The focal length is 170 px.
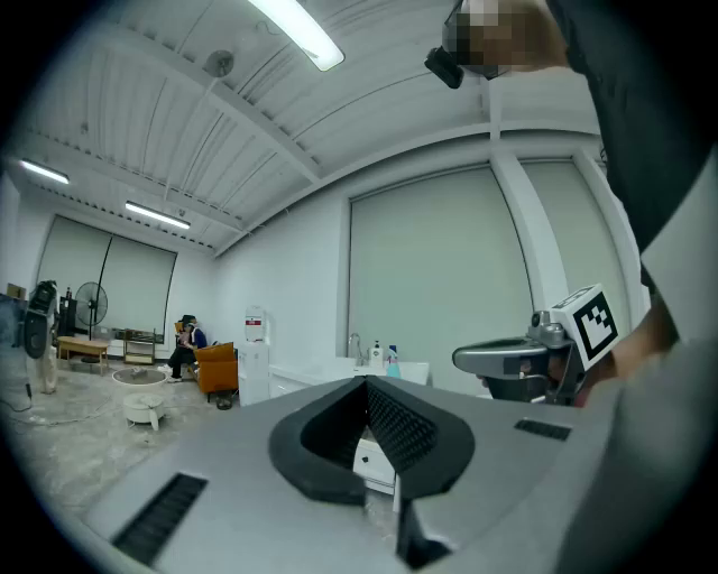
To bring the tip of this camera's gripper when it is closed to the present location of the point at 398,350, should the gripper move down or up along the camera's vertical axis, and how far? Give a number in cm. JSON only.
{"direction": "down", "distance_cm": 45.3}

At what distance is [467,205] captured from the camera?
122.4 cm

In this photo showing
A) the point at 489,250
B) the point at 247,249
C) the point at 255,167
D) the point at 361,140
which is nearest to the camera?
the point at 489,250

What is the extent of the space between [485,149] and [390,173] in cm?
90.7

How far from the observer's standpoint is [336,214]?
168.7 centimetres

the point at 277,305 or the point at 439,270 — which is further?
the point at 277,305

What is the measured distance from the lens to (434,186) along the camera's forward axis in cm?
139.7

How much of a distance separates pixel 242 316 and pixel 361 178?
8.253ft

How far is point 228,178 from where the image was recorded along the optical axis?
1603 mm

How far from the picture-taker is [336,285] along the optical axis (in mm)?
1500

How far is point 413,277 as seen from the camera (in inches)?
53.26

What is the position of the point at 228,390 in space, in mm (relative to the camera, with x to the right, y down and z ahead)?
(-1628, 1265, 1554)

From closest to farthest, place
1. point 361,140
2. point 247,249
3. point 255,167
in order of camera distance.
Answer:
point 361,140
point 255,167
point 247,249

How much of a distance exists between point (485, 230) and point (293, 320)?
195.5 cm

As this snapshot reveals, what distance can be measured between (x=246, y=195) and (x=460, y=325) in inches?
117.17

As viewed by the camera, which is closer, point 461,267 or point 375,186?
point 461,267

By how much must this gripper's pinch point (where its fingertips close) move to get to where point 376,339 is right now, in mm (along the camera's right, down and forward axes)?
(116, 389, 1293)

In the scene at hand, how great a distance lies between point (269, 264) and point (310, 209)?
0.92 meters

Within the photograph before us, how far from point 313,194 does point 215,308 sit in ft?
10.56

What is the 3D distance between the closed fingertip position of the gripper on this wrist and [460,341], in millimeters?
1252

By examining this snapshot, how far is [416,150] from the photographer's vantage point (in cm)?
136.0

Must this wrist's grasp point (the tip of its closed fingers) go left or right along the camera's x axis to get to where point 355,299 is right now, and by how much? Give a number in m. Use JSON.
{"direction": "left", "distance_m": 0.071}

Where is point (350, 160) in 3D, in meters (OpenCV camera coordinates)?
(-0.115, -1.300, 1.496)

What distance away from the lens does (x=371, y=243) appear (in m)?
1.61

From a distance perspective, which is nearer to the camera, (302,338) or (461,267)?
(461,267)

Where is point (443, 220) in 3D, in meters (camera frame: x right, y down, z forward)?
(0.699, -0.575, 1.309)

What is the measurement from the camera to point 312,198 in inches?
77.45
